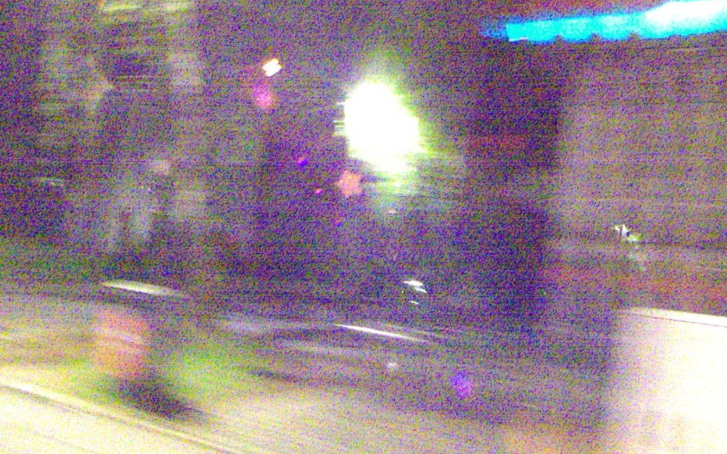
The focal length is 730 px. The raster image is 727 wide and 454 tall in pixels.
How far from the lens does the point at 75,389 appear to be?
6.87 metres

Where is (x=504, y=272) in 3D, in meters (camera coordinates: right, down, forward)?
(3.31, 1.03, 17.10)

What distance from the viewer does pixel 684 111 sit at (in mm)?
2623

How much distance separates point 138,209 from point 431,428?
28.4m

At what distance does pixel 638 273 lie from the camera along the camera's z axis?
254cm

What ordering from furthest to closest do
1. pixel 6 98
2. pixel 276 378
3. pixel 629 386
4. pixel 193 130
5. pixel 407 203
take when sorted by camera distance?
pixel 6 98 > pixel 407 203 > pixel 193 130 > pixel 276 378 > pixel 629 386

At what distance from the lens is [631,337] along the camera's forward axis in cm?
249

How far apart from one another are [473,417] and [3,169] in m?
24.6

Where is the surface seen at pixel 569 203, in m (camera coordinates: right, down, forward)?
(3.60, -0.38, 12.78)

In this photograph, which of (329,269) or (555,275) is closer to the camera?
(555,275)

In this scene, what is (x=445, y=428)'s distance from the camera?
6953mm

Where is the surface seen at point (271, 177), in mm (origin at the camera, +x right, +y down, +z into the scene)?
(-7787, -3965, 63138)

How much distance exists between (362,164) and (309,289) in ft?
58.8

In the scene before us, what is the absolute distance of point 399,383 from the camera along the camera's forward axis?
9.65 m

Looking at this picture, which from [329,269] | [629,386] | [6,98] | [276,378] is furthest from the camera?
[329,269]

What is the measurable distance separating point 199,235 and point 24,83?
73.5ft

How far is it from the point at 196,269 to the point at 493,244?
29.9ft

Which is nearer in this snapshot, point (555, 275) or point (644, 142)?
point (644, 142)

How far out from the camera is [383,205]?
19.7m

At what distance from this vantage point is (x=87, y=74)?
1153cm

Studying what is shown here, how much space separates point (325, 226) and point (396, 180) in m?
51.6

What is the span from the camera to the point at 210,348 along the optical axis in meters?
10.0

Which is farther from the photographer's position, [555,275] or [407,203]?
[407,203]
